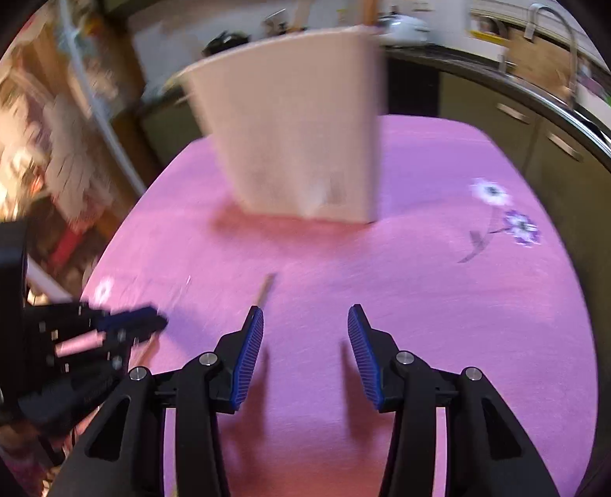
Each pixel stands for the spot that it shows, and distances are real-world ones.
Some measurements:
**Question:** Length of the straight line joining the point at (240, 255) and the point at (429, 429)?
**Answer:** 0.190 m

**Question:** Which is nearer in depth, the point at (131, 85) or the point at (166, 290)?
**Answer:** The point at (166, 290)

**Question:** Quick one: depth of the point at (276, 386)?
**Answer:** 0.132 m

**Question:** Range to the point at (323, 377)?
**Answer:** 0.132 m

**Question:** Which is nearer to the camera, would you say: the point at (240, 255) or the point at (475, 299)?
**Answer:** The point at (475, 299)

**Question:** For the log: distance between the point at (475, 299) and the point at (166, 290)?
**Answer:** 0.259 m

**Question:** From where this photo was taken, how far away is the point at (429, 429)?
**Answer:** 0.043 m

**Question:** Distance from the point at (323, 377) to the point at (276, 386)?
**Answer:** 0.030 m

